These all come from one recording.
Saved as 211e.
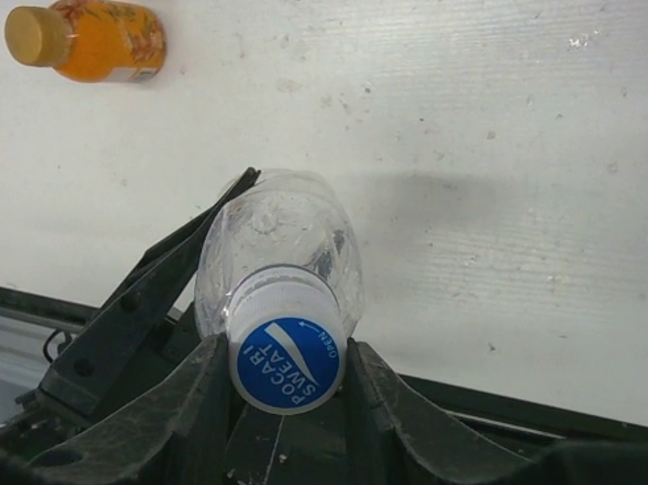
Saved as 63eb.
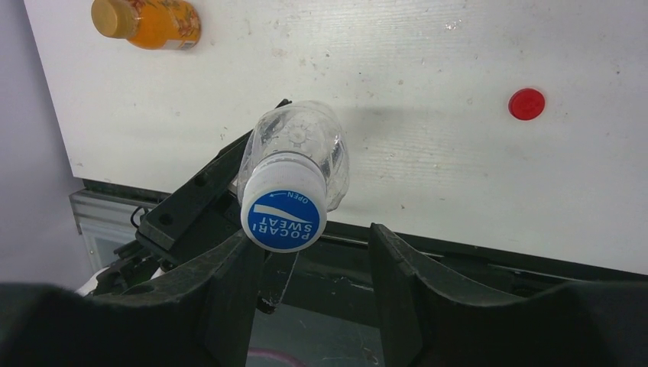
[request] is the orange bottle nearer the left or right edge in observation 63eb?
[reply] left
